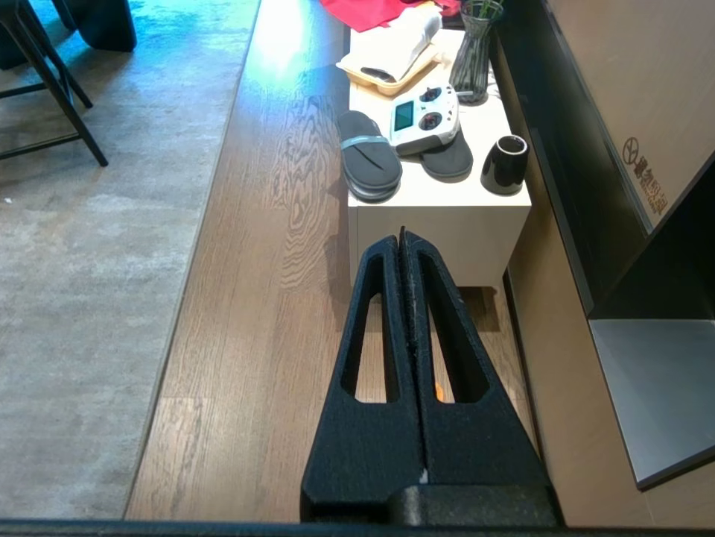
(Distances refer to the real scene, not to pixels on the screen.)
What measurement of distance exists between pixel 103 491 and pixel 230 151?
113.6cm

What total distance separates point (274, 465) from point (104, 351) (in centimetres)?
55.1

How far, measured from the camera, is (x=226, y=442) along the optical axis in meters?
1.106

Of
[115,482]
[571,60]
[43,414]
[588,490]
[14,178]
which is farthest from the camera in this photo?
[14,178]

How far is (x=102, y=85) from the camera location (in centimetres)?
194.7

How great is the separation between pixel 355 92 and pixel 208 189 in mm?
645

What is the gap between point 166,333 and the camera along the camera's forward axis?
127.3 cm

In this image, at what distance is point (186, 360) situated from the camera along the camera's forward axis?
1.228 m

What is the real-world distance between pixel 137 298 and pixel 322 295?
519 millimetres

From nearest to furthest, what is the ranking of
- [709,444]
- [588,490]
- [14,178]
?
[709,444] → [588,490] → [14,178]

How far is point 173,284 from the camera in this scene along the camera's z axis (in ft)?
4.478

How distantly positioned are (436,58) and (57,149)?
137.4 centimetres

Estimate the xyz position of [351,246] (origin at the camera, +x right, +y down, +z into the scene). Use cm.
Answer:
(-1.8, -5.3, 110.2)

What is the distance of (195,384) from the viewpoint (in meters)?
1.190

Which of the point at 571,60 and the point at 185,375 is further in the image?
the point at 185,375

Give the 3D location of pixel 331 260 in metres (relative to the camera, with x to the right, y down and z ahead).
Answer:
(-0.082, -0.026, 1.417)

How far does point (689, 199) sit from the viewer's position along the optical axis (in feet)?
2.133

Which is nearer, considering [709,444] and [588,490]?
[709,444]

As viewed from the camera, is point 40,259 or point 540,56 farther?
point 40,259

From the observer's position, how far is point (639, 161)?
2.439ft

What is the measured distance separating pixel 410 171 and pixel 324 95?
1018 millimetres

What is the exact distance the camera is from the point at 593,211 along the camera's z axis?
87.4 cm

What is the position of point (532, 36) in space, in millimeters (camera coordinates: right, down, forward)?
(413, -550, 1119)
